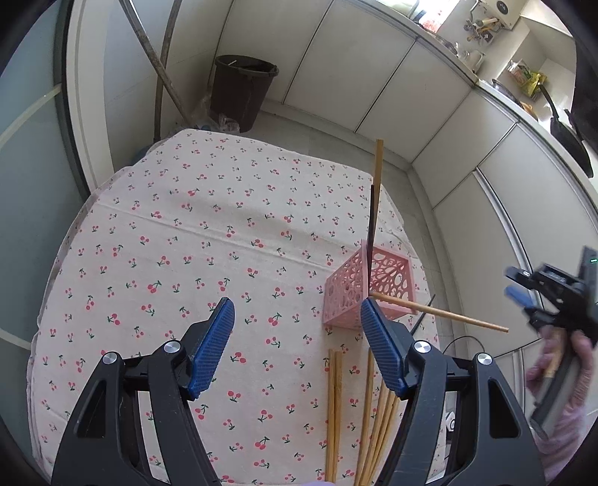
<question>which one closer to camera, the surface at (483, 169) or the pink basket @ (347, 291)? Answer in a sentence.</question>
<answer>The pink basket @ (347, 291) is in front.</answer>
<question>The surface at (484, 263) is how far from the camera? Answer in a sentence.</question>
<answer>I'd say 64.6 centimeters.</answer>
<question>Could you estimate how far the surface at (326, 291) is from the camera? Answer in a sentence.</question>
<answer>I'd say 31.0 centimeters.</answer>
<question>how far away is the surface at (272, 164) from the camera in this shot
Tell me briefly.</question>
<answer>About 41.3 centimeters.</answer>
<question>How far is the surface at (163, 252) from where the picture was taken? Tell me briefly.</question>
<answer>25.7 centimeters or so.</answer>
